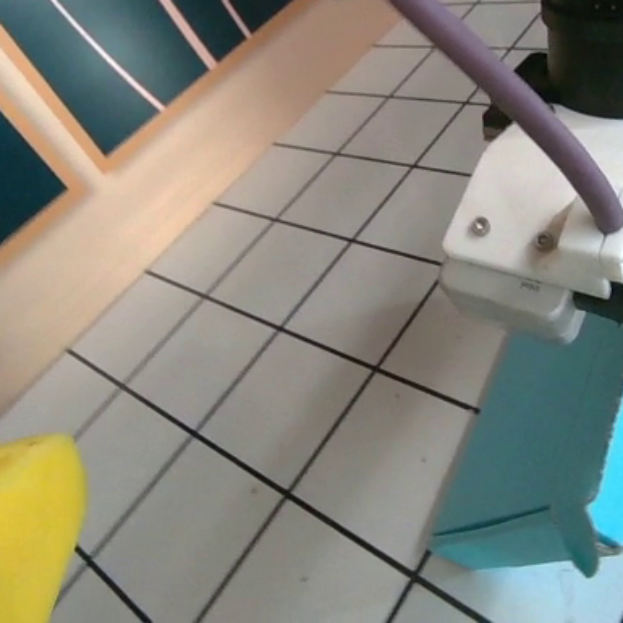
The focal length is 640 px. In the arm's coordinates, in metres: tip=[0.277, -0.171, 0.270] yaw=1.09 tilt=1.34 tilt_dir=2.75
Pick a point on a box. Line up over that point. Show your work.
Box: at (554, 445)
Going straight down, the gripper lands: below the picture
Offset right in the picture ~ 0.010 m
Offset up in the picture ~ 0.091 m
Picture right, in the arm's axes = (cos(yaw), sin(yaw)) = (cos(1.09), sin(1.09)) = (0.462, 0.887)
Picture up, in the arm's axes = (-sin(yaw), cos(yaw)) = (-0.887, 0.462)
Move = offset right * picture right + offset up * picture up = 0.010 * (0.462, 0.887) + 0.091 * (-0.887, 0.462) = (-0.076, 0.051) m
Goal = tip + move = (0.277, -0.171) + (-0.076, 0.051) = (0.201, -0.120) m
Distance to move = sqrt((-0.076)**2 + 0.051**2) = 0.092 m
Already lined up (within 0.02 m)? 0.092 >= 0.02, so no
